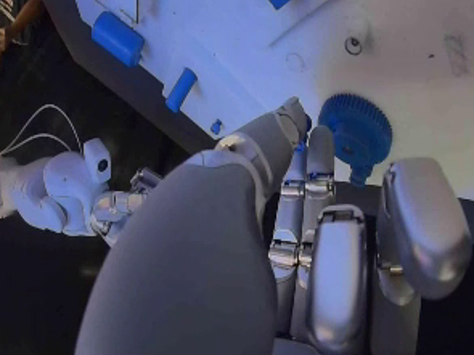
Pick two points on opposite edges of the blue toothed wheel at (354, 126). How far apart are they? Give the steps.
True size ≈ 5.3 cm
Opposite edges: (335, 95), (377, 162)
Apparent size = √((377 - 335)² + (162 - 95)²) = 79 px
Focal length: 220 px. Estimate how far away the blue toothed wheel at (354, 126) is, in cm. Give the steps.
Depth = focal length × true size / apparent size = 220 × 5.3 / 79 = 14.8 cm
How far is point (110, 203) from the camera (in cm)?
27.7
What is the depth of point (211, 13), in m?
0.139
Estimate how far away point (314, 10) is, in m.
0.093
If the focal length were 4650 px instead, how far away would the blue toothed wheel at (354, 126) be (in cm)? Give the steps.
Depth = focal length × true size / apparent size = 4650 × 5.3 / 79 = 312.0 cm
